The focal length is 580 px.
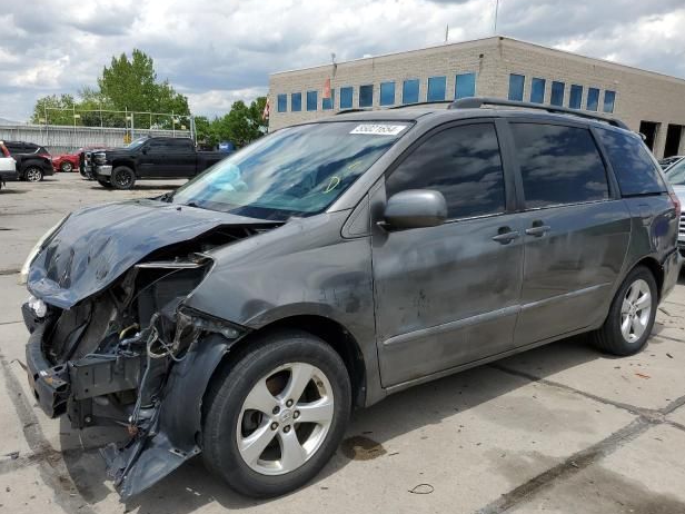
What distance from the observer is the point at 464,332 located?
133 inches

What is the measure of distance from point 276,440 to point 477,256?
1521 mm

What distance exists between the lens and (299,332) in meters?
2.74

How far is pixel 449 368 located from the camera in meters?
3.42

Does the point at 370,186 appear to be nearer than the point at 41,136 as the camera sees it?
Yes

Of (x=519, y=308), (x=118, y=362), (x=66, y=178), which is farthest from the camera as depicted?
(x=66, y=178)

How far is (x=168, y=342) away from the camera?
2.56m

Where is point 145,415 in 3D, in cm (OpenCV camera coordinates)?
(-85, 69, 250)

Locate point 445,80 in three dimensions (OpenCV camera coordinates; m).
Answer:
(6.08, -10.42, 34.19)

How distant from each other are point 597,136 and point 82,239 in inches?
145

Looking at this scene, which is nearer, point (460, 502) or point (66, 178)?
point (460, 502)

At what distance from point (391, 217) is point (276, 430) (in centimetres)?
118

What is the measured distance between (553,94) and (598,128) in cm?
3296

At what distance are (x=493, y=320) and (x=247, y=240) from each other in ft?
5.41

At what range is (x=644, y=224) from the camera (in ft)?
14.9

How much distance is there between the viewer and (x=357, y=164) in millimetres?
3166

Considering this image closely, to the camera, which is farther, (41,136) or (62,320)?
(41,136)

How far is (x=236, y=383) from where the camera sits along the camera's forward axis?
8.23 ft

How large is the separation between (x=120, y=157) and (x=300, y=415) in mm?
20223

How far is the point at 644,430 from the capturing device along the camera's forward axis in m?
3.56

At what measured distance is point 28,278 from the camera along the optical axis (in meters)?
3.14

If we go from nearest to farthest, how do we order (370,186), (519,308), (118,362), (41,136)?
(118,362)
(370,186)
(519,308)
(41,136)

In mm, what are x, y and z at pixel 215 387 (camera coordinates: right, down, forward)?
(-555, 569, 2518)
